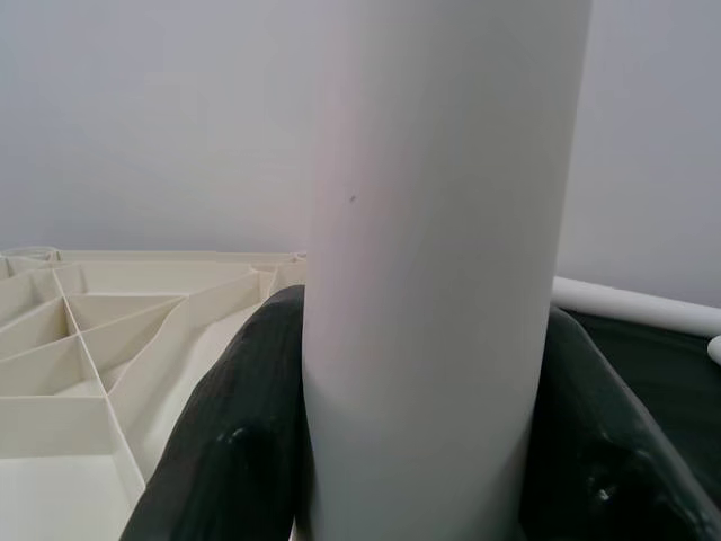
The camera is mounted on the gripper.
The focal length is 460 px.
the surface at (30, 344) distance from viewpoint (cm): 30.0
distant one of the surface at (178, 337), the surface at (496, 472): surface at (178, 337)
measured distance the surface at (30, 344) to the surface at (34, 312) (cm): 2.3
